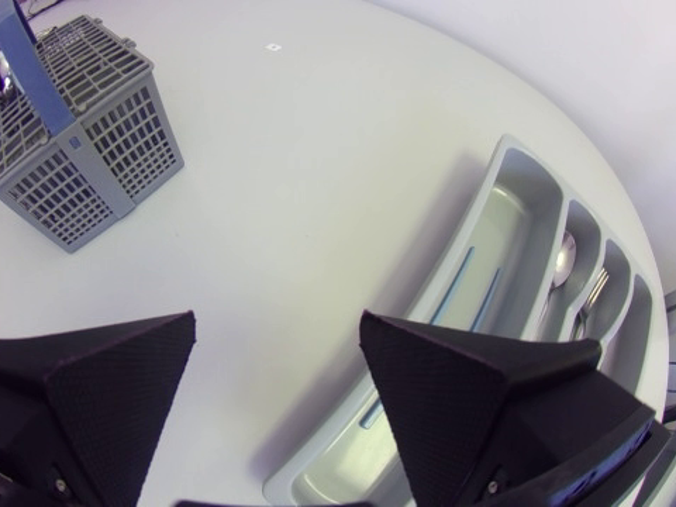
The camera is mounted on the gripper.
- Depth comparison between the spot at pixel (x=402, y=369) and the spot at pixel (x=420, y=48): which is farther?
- The spot at pixel (x=420, y=48), it's more distant.
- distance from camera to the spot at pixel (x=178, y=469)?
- About 17 centimeters.
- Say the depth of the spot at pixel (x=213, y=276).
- Roughly 23 centimeters.
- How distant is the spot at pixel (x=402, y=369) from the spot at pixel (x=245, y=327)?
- Approximately 17 centimeters.
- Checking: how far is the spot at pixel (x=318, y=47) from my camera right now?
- About 37 centimeters from the camera.
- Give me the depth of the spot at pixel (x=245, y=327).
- I'd say 22 centimeters.
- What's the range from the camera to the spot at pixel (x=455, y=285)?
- I'd estimate 26 centimeters.
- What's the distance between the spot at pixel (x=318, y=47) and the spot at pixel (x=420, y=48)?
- roughly 16 centimeters
